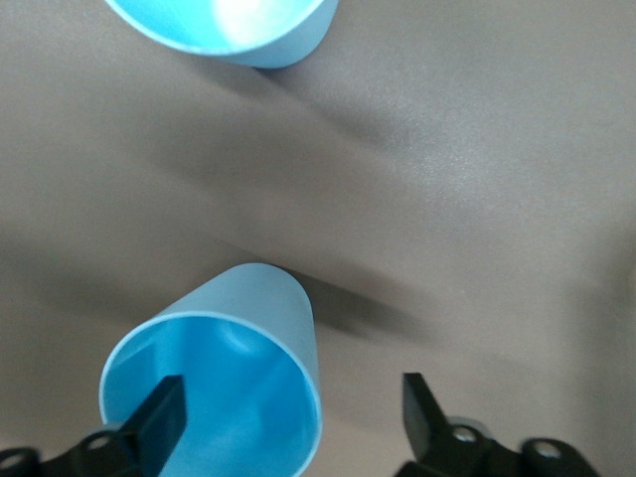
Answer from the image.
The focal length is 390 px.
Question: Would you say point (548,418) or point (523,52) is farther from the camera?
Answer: Point (548,418).

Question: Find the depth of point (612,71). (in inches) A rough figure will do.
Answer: The camera is 7 inches from point (612,71).

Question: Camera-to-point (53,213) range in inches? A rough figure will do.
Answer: 8 inches or so.

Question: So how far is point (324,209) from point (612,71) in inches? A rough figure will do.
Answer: The distance is about 6 inches.

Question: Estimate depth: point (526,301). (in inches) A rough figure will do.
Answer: Estimated at 8 inches.

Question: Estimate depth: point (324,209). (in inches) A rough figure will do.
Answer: That's 8 inches.

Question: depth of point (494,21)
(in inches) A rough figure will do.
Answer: The camera is 7 inches from point (494,21).

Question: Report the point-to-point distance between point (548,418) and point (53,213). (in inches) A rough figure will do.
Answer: Best guess: 12 inches.

